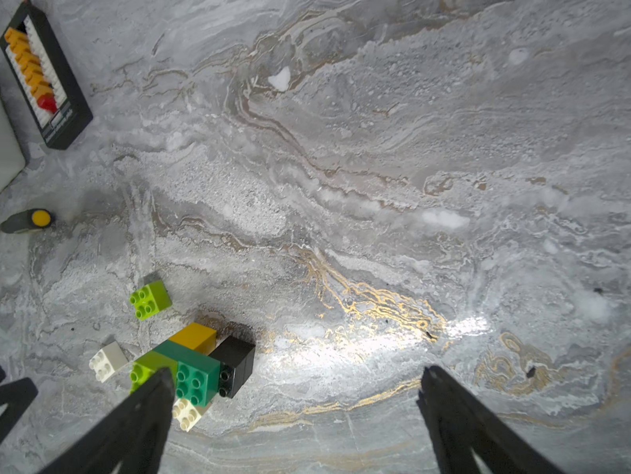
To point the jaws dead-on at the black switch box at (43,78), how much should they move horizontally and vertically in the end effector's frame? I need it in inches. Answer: Left: 12.0 in, then up: 3.9 in
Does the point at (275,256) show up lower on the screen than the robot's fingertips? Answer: No
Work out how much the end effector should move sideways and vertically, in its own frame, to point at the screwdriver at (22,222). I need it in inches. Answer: Left: 14.0 in, then down: 2.0 in
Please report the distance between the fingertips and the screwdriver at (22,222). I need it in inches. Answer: Approx. 17.0 in
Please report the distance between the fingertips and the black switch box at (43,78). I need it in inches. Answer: Approx. 16.9 in
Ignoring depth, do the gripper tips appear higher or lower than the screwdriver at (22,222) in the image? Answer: Lower
